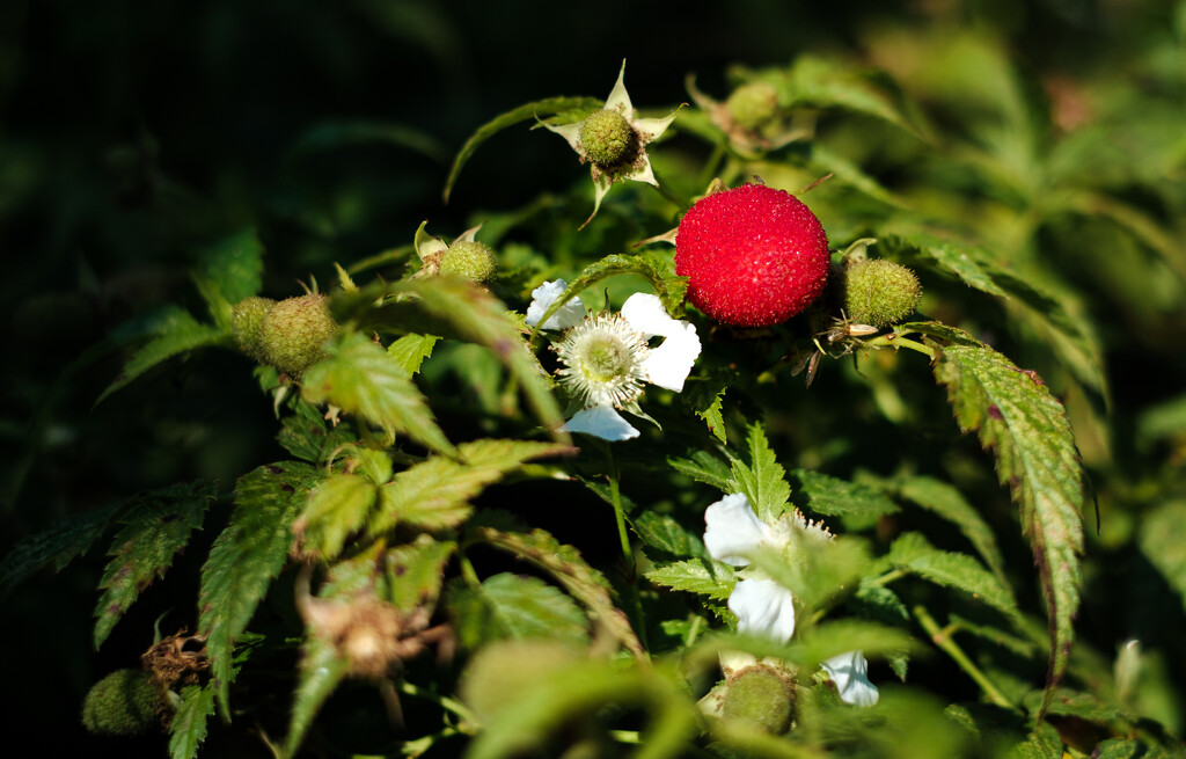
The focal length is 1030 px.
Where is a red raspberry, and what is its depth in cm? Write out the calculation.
Location: (752, 255)
Endpoints: (675, 242), (827, 269)
Size in the image = √((827 - 675)² + (269 - 242)²) = 154 px
Real size ≈ 2.2 cm
Distance = focal length · real size / size in the image = 1030 · 2.2 / 154 = 14.7 cm
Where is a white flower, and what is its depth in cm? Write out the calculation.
Location: (614, 356)
Endpoints: (526, 318), (682, 386)
Size in the image = √((682 - 526)² + (386 - 318)²) = 170 px
Real size ≈ 2.5 cm
Distance = focal length · real size / size in the image = 1030 · 2.5 / 170 = 15.1 cm
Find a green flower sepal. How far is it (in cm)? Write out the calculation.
Location: (614, 141)
Endpoints: (583, 228), (626, 61)
Size in the image = √((626 - 583)² + (228 - 61)²) = 172 px
Real size ≈ 2.7 cm
Distance = focal length · real size / size in the image = 1030 · 2.7 / 172 = 16.2 cm
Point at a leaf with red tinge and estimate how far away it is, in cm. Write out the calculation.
Location: (1027, 473)
Endpoints: (985, 349), (1045, 708)
Size in the image = √((1045 - 985)² + (708 - 349)²) = 364 px
Real size ≈ 5.1 cm
Distance = focal length · real size / size in the image = 1030 · 5.1 / 364 = 14.4 cm
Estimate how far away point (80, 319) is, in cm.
21.2
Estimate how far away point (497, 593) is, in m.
0.125
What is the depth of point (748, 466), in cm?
15.3
